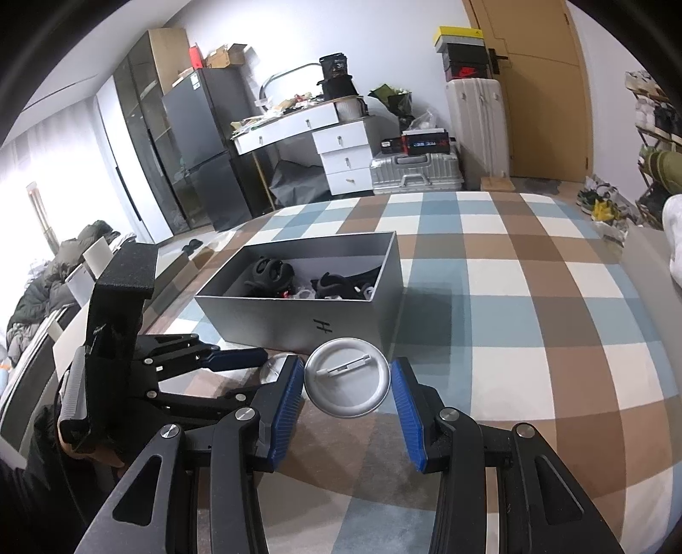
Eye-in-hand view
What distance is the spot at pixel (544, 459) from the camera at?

5 centimeters

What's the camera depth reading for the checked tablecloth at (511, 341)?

18 centimeters

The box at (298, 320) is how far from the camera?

20 centimeters

